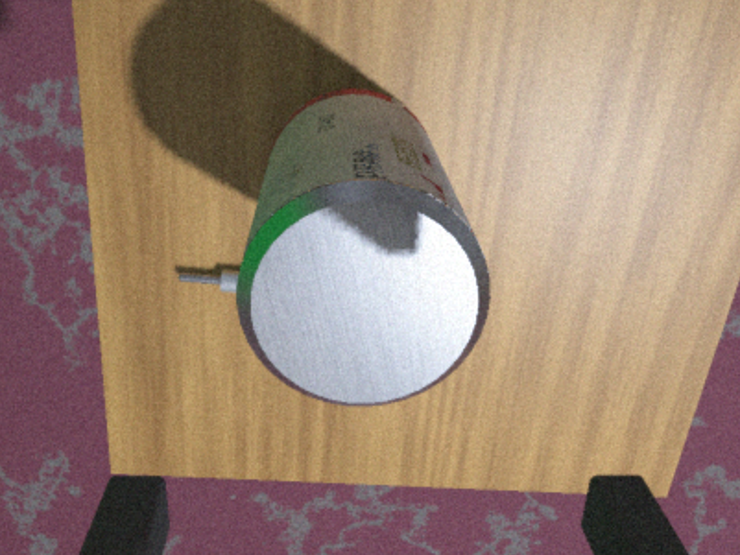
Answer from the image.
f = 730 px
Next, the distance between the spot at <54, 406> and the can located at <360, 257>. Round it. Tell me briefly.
roughly 22 centimetres

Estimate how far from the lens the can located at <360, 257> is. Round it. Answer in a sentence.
The can located at <360, 257> sits about 18 centimetres away.

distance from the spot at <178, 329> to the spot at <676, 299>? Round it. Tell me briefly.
approx 22 centimetres

